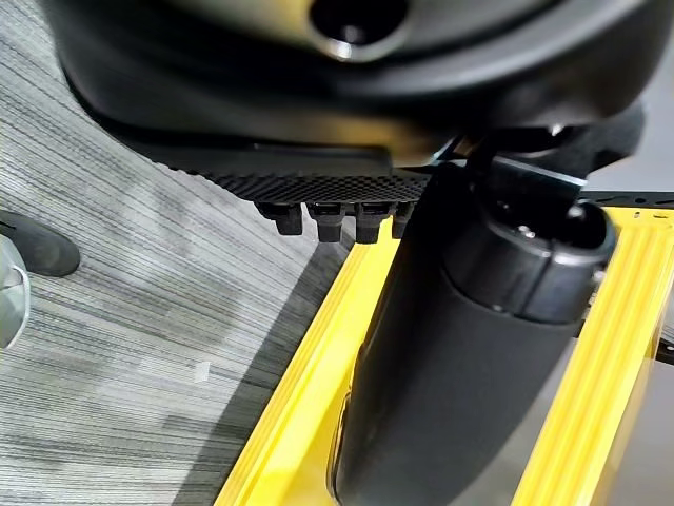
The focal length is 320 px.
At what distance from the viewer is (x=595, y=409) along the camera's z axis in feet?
1.070

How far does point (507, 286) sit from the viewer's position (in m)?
0.063

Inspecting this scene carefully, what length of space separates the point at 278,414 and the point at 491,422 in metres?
0.538

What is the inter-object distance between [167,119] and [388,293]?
2.39 inches

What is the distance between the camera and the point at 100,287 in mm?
494

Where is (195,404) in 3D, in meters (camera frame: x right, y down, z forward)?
(-0.311, 0.266, 0.631)

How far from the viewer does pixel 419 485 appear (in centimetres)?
9.8

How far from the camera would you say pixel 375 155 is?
6.0cm

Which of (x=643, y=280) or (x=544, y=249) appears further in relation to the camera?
(x=643, y=280)

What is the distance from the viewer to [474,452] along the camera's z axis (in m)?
0.086

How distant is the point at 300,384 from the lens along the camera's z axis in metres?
0.555

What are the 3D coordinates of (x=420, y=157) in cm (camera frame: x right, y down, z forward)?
(1.3, -2.1, 6.1)

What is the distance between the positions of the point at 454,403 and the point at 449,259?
0.038 meters

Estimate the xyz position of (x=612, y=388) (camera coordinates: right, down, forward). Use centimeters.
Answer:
(26.3, 12.1, 32.5)

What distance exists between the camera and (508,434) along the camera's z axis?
82 millimetres

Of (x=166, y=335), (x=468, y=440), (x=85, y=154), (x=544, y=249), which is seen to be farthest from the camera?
(x=166, y=335)

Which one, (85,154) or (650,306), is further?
(85,154)

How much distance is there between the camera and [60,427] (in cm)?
49.7

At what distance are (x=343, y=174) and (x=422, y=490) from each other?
3.80 inches

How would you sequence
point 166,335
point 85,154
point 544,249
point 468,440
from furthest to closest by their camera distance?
1. point 166,335
2. point 85,154
3. point 468,440
4. point 544,249

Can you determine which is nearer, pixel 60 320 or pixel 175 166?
pixel 175 166

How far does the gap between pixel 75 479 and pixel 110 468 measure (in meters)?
0.049

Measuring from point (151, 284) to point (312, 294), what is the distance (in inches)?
13.12
